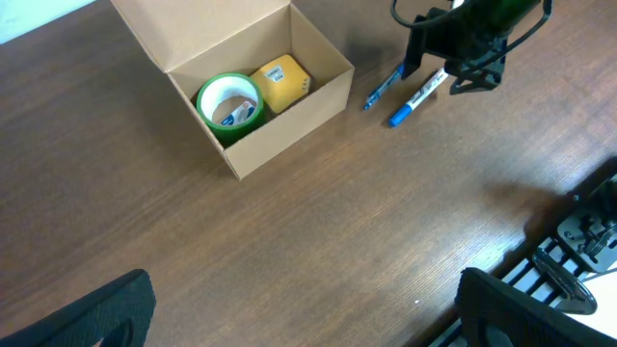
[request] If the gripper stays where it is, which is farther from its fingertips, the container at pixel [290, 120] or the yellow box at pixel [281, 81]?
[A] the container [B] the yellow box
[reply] [B] the yellow box
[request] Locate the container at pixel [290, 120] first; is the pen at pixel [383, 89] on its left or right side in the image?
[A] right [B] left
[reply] [A] right
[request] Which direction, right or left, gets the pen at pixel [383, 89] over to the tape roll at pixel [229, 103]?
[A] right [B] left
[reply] [B] left
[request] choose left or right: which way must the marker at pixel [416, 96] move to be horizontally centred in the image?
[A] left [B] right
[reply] [A] left
